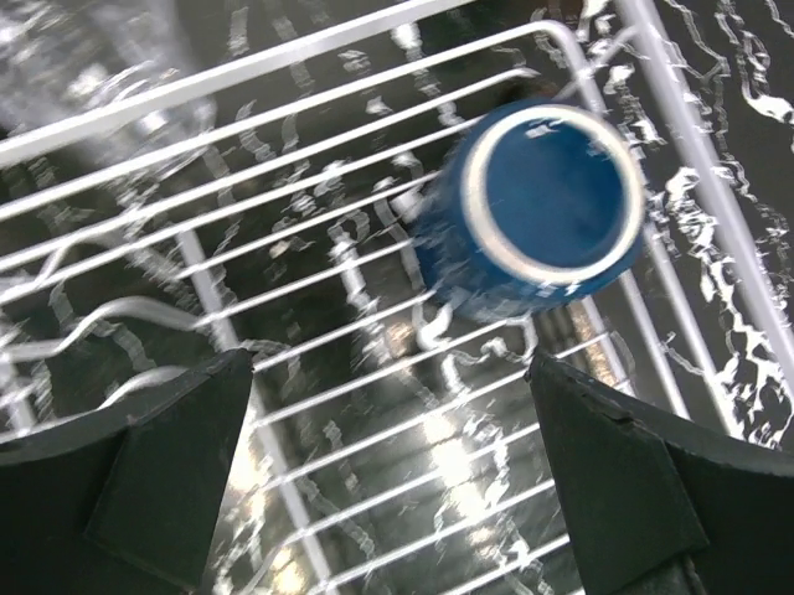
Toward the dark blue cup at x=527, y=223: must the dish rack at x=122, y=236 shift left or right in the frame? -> Right
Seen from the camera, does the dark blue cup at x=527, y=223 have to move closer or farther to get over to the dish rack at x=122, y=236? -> Farther
